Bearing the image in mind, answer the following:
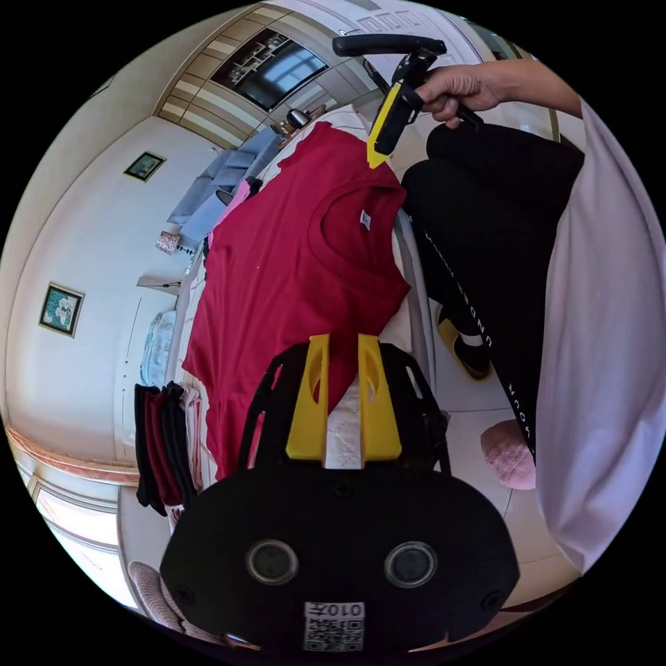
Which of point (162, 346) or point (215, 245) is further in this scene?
point (162, 346)

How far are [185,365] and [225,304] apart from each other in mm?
375

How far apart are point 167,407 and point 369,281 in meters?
0.493

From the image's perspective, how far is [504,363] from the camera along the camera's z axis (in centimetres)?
15.4

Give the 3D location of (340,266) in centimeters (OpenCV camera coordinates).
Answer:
(0.7, -8.1, 20.6)

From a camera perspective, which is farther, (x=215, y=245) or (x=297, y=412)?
(x=215, y=245)

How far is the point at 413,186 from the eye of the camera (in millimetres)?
253

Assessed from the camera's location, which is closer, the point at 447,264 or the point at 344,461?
the point at 344,461

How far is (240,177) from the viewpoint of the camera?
6.187 feet

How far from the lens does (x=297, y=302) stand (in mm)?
213

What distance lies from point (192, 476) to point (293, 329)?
48.7cm

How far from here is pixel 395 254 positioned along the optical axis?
0.230 meters

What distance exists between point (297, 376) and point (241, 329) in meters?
0.221

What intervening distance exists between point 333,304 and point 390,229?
0.466 ft

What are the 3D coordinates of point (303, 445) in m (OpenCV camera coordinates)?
(-0.011, 0.038, 0.064)

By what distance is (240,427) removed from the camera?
235 millimetres

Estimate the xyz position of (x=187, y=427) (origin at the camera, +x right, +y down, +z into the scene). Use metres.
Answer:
(-0.350, 0.207, 0.356)

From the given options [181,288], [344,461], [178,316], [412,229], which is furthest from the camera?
[181,288]

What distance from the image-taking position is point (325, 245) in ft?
0.725

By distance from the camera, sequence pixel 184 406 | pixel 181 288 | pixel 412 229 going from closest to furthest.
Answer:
pixel 412 229, pixel 184 406, pixel 181 288

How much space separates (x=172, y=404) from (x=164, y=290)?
6.946 feet

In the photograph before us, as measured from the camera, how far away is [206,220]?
1.533 metres

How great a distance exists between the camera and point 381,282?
0.201m
